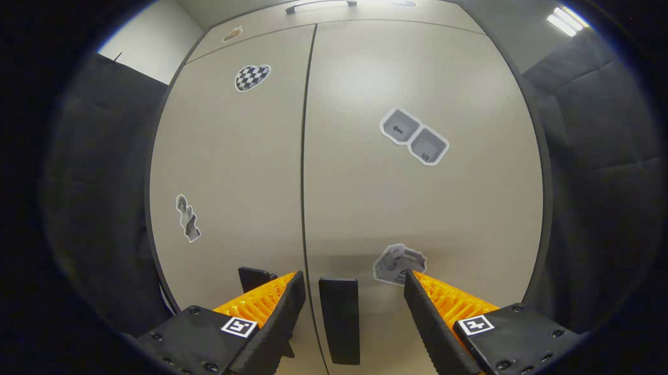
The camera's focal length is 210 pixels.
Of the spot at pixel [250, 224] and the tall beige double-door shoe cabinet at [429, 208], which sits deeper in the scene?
The spot at pixel [250, 224].
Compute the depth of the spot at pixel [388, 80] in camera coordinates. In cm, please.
16.7 cm.
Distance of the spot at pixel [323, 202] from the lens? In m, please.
0.170 m.
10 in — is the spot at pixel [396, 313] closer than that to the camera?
Yes.
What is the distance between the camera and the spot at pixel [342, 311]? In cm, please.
13.8 cm.
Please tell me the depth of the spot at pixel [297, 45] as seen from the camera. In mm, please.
188 mm.
